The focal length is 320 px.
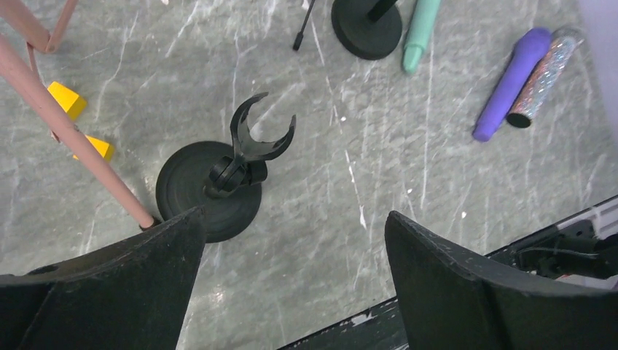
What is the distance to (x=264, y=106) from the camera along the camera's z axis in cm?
39.4

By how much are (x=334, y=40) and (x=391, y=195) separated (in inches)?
9.08

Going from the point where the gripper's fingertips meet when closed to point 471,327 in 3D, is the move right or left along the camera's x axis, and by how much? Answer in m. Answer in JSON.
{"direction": "right", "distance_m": 0.043}

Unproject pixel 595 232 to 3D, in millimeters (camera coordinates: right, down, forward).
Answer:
(545, 105, 590)

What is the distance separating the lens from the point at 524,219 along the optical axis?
0.531 m

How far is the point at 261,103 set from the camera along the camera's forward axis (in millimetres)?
393

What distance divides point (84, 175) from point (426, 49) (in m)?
0.491

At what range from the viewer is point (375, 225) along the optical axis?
17.04 inches

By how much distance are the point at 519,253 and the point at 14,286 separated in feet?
2.023

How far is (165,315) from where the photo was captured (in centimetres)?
10.6

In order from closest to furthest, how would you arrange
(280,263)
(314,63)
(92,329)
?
(92,329)
(280,263)
(314,63)

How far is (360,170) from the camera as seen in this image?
43.2cm

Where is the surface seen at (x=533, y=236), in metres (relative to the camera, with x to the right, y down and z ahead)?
(0.386, 0.102, 0.534)

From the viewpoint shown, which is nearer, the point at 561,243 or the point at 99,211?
the point at 99,211

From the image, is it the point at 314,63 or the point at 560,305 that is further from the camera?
the point at 314,63

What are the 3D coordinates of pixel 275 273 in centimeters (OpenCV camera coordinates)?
(-3.9, 11.6, 38.2)

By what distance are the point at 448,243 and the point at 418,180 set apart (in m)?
0.382

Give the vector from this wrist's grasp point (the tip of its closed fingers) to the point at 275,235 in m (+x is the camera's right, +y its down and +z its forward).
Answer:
(-0.034, 0.054, 0.236)

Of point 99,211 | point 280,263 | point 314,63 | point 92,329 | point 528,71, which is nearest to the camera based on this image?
point 92,329

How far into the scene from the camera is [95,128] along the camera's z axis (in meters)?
0.329

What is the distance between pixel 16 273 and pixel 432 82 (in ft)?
1.845

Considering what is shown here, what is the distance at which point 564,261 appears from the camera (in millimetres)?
510

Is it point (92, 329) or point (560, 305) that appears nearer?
point (560, 305)

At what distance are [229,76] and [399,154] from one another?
0.256 metres

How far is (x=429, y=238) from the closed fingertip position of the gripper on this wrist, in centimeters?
6.5

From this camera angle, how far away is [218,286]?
14.10 inches

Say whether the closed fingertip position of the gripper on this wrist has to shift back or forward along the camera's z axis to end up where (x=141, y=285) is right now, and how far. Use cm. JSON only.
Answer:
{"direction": "back", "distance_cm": 5.9}
